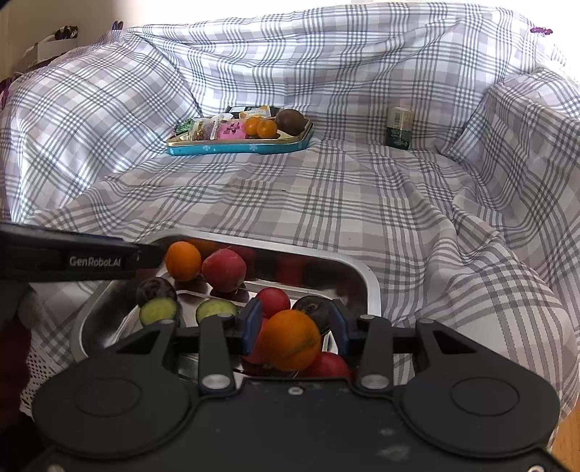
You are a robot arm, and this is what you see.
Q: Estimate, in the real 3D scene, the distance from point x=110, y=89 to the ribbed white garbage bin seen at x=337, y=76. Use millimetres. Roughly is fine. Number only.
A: not visible
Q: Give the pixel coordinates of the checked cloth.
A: x=326, y=203
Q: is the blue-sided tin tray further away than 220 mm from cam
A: yes
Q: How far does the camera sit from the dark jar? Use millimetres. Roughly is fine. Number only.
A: 514
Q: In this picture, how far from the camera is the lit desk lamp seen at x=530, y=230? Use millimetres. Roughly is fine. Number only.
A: lit desk lamp not visible
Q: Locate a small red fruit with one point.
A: x=274, y=301
